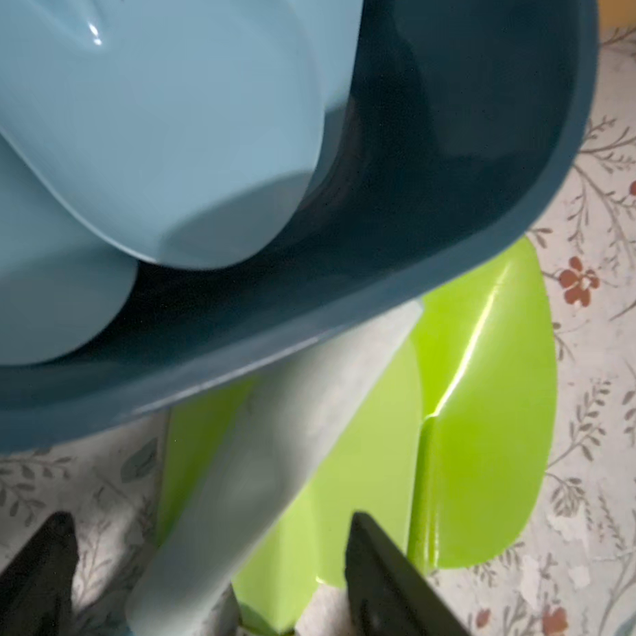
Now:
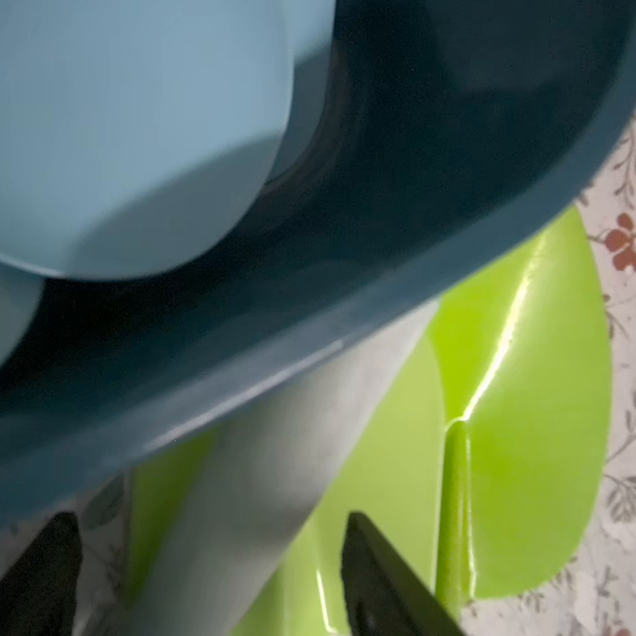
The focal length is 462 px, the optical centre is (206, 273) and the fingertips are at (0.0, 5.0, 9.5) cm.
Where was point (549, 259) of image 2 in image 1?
[510, 288]
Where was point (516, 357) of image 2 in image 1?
[479, 367]
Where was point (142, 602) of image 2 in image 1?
[169, 543]
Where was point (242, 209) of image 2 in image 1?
[280, 224]
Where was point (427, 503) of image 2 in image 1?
[403, 484]
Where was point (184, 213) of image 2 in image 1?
[239, 223]
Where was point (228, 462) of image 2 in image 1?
[253, 423]
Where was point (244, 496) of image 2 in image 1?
[264, 450]
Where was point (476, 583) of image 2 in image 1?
[439, 555]
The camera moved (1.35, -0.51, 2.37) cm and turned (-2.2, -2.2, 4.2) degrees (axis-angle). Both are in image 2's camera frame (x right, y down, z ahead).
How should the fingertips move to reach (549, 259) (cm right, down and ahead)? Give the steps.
Same point in image 1: (510, 288)
Lens distortion: small, but non-square pixels can throw off triangulation
Depth by eye: about 11.8 cm
Right of the camera = (x - centre x) * depth / focal length = (549 - 206) * 11.8 / 462 = 8.8 cm
Down from the camera = (y - centre y) * depth / focal length = (259 - 273) * 11.8 / 462 = -0.4 cm
Offset = (right, down, depth) - fingertips = (8.8, -0.4, 11.8) - (0.0, 5.0, 9.5) = (8.8, -5.4, 2.3) cm
Between the fingers? no
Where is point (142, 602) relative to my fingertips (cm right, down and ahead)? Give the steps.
Same point in image 1: (169, 543)
Lens distortion: small
With the camera's turn undone = (169, 543) rotated by (2.2, 2.2, -4.2) degrees = (206, 521)
Shift in y = 521 - 602 = -81 px
Pixels from centre = 521 - 273 = 248 px
Depth = (focal length * move down - pixels from centre * move ahead) / shift = (462 * (-0.51) - 248 * 2.37) / (-81) = (-235.62 - 587.76) / (-81) = -823.38 / (-81) = 10.2 cm
Right of the camera: about -1.4 cm
Down from the camera: about 6.8 cm
Offset = (right, down, depth) - fingertips = (-1.4, 6.8, 10.2) - (0.0, 5.0, 9.5) = (-1.4, 1.8, 0.7) cm
Between the fingers? no
